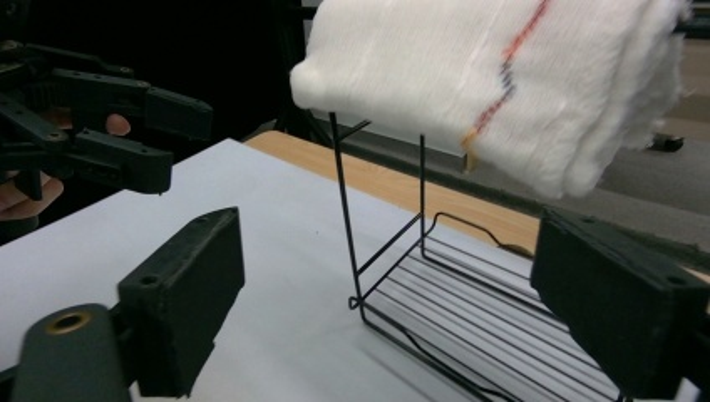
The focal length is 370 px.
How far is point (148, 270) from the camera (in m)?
0.067
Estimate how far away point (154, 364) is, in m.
0.065
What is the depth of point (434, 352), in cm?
31.4
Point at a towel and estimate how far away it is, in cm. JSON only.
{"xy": [493, 76], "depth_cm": 12.5}
